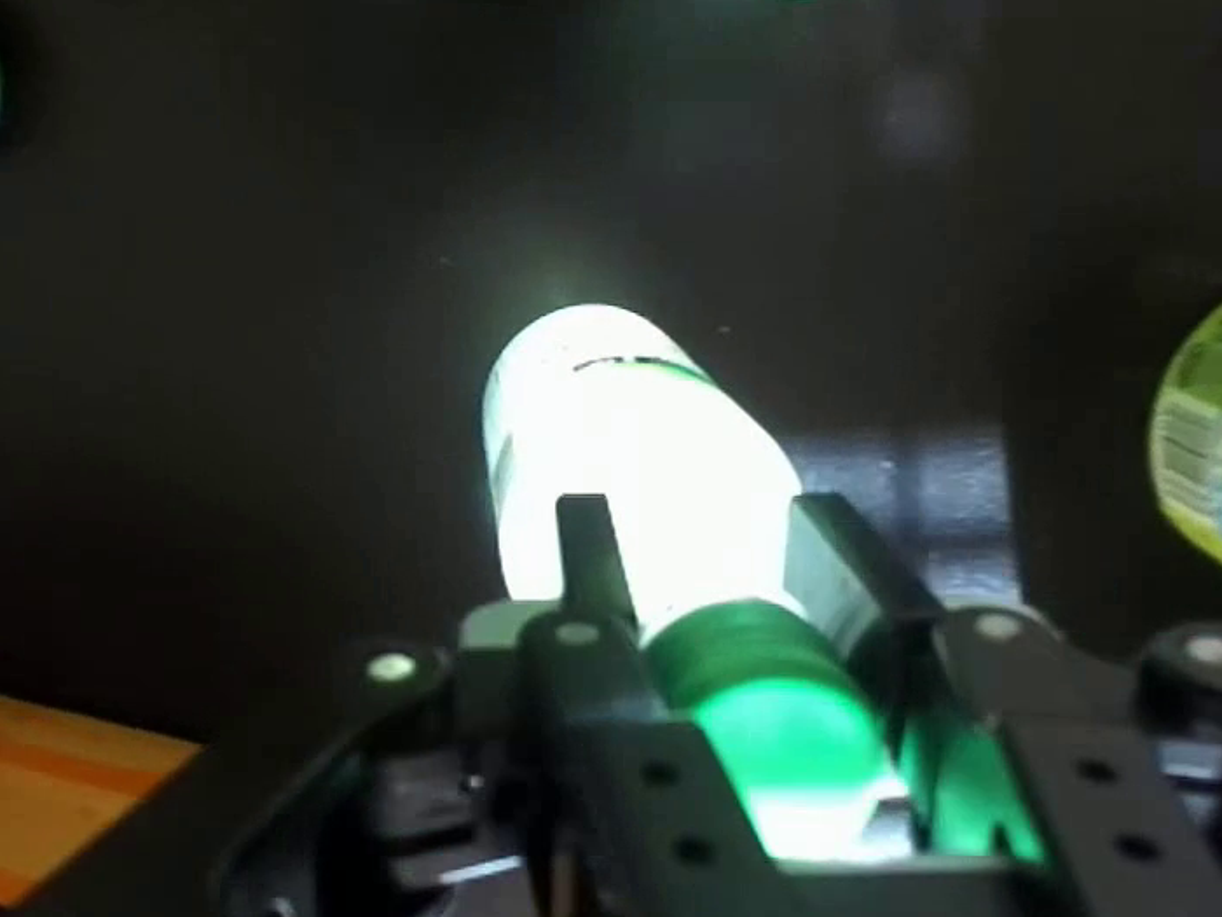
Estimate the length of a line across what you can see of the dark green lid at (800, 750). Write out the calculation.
Actual size ~ 2.7 cm
Opposite edges: (704, 608), (858, 835)
Size in pixels = sqrt((858 - 704)**2 + (835 - 608)**2) = 274 px
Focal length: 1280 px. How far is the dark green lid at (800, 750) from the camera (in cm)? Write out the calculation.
Distance from the camera = focal length * actual size / size in pixels = 1280 * 2.7 / 274 = 12.6 cm
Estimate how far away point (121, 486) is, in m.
0.33
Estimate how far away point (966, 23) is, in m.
0.30
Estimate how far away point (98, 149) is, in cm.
30.3
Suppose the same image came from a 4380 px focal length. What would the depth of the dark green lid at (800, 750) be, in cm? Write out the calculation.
Distance from the camera = focal length * actual size / size in pixels = 4380 * 2.7 / 274 = 43.2 cm
